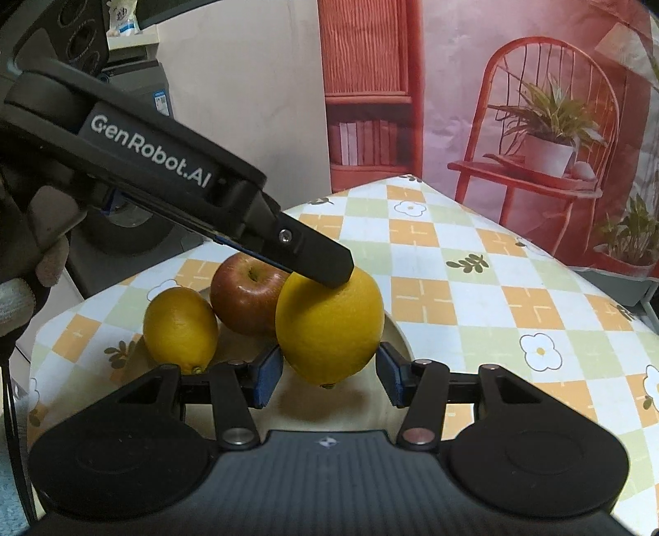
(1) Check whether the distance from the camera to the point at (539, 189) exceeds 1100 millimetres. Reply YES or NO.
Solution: NO
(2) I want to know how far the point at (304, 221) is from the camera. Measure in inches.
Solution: 14.3 inches
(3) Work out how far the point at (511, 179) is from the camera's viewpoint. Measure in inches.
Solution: 24.6 inches
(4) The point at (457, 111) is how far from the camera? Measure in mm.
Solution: 555 millimetres
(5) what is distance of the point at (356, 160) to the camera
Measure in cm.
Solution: 66.9 centimetres
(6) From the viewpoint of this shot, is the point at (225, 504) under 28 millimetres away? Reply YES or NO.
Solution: NO
